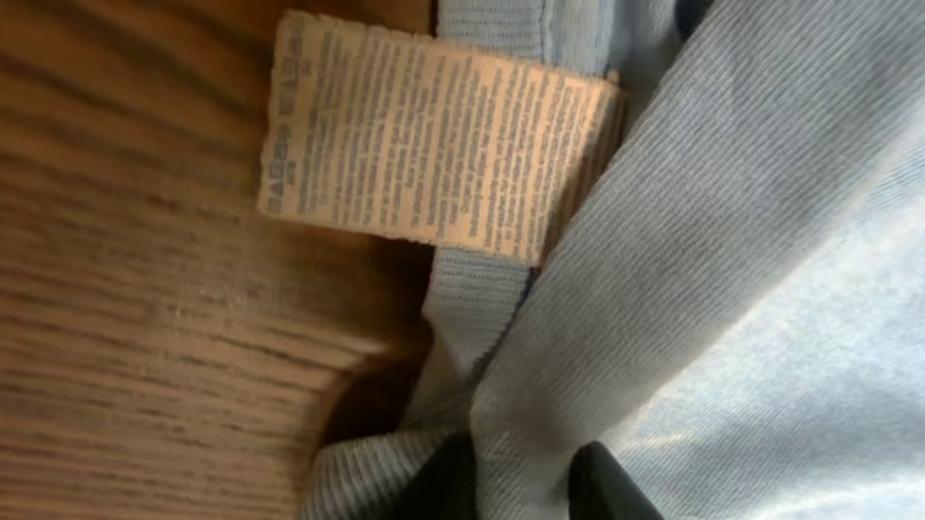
Tell me whether the jaws would still fall short of the cloth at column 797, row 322 once pushed 1 centimetre along their axis.
(a) No
(b) Yes
-> b
Report the horizontal and vertical correction that brings the gripper in line with the cloth.
(a) left by 5.5 centimetres; up by 1.1 centimetres
(b) right by 5.5 centimetres; up by 1.1 centimetres
-> b
